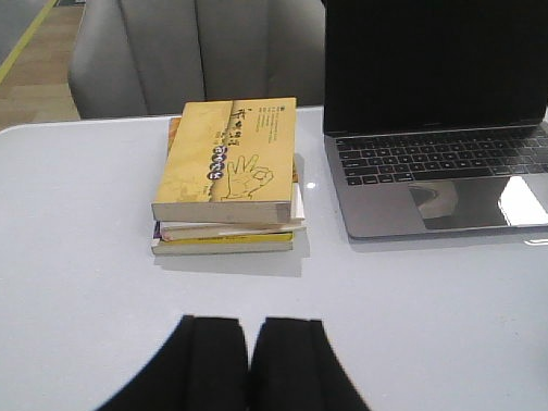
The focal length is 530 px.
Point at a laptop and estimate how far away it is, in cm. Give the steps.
Position in the image: (440, 144)
Edges: (322, 120), (546, 108)
Size in the image = sqrt((546 - 322)**2 + (120 - 108)**2) = 224 px
Real size ~ 30.0 cm
Distance = focal length * real size / size in the image = 530 * 30.0 / 224 = 71.0 cm
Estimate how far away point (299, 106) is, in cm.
104.7
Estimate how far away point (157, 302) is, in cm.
53.4
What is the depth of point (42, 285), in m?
0.56
